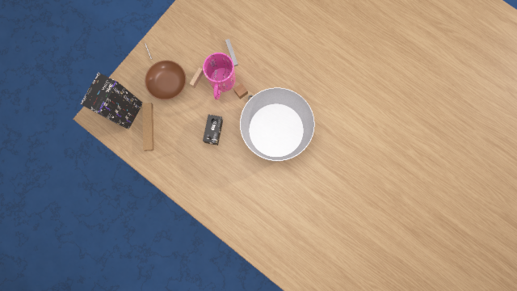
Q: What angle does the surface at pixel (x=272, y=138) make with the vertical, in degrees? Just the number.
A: 90
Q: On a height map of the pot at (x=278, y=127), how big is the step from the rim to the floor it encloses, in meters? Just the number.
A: 0.089
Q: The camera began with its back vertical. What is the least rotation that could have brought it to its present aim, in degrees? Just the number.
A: 81
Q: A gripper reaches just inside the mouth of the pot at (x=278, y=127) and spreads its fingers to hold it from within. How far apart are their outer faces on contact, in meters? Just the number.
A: 0.193
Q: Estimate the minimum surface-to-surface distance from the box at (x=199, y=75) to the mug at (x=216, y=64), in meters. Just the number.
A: 0.020
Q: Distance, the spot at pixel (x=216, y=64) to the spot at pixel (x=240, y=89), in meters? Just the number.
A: 0.098
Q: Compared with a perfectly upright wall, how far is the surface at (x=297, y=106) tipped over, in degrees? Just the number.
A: 17
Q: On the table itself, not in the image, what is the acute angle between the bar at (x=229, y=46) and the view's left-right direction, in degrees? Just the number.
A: 71
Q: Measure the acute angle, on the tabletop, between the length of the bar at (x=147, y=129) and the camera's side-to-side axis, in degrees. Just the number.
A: 86
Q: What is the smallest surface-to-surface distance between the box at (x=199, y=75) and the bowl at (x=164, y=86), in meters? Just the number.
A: 0.011
